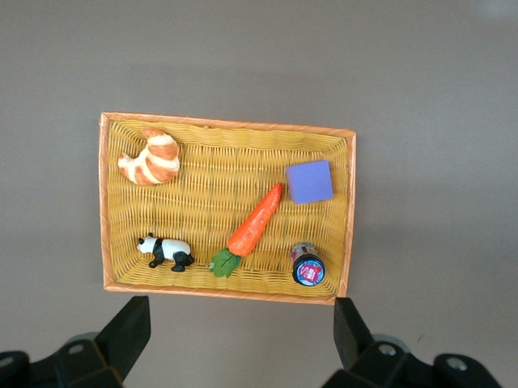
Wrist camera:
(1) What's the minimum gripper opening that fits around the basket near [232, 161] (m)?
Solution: About 0.279 m.
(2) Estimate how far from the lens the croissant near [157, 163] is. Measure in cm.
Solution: About 49.2 cm.
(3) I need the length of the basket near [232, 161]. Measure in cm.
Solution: About 39.7 cm.
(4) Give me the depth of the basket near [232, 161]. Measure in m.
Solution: About 0.543 m.
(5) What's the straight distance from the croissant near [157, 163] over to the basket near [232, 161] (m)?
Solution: About 0.125 m.
